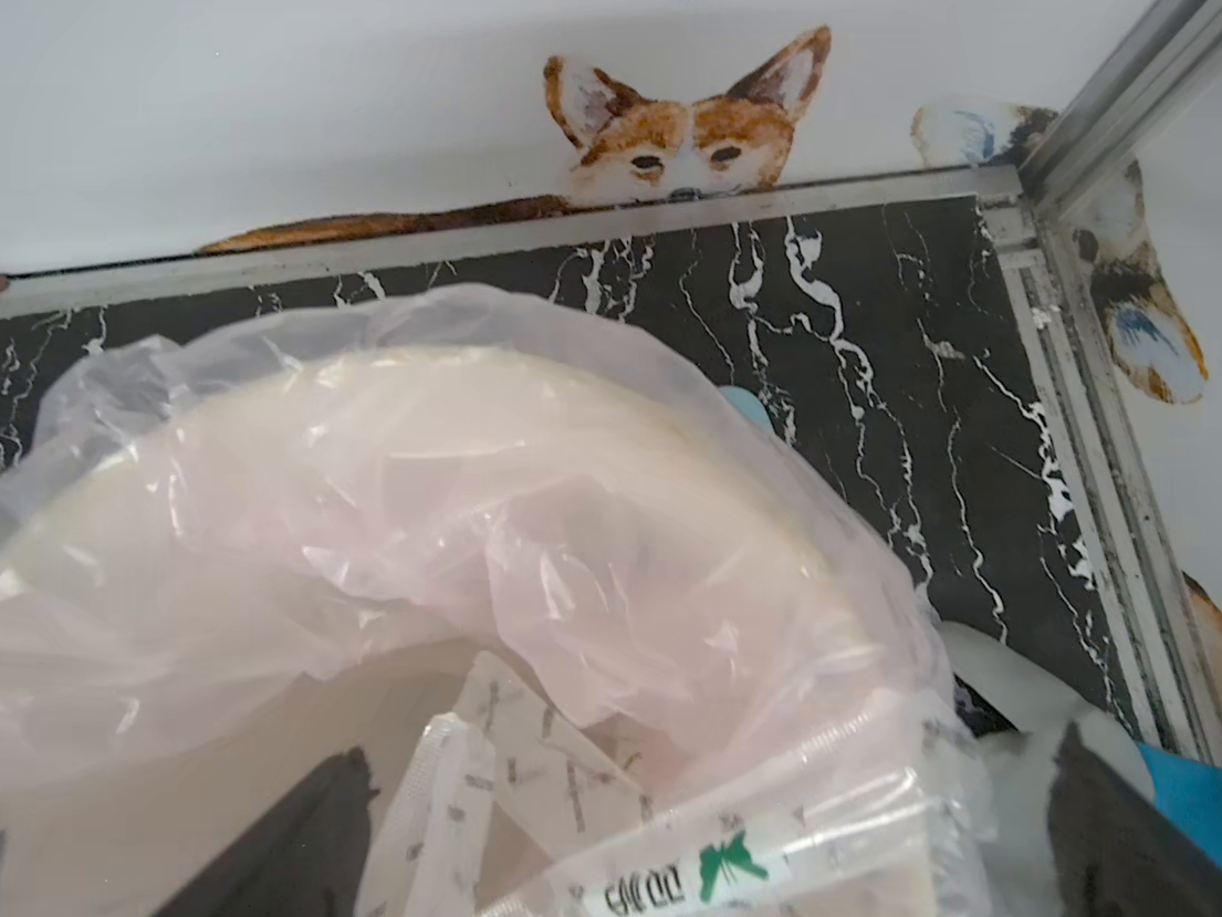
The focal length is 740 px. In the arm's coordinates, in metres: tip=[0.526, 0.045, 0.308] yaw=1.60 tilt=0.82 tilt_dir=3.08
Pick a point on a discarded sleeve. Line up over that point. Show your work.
Discarded sleeve: at (685, 892)
Going straight down, the gripper lands at: (690, 743)
Offset right in the image ≈ -0.001 m
Offset up in the image ≈ -0.025 m
Image right, in the arm's axes = (cos(yaw), sin(yaw)) = (cos(1.60), sin(1.60)) = (-0.029, 1.000)
Image up, in the arm's axes = (-sin(yaw), cos(yaw)) = (-1.000, -0.029)
Move = offset right × image right + offset up × image up = -0.001 × (-0.029, 1.000) + (-0.025) × (-1.000, -0.029) = (0.025, 0.000) m
Goal = tip + move = (0.526, 0.045) + (0.025, 0.000) = (0.551, 0.045) m
Distance to move = √(0.025² + 0.000²) = 0.025 m
Lined up already (within 0.02 m)? 0.025 ≥ 0.02, so no
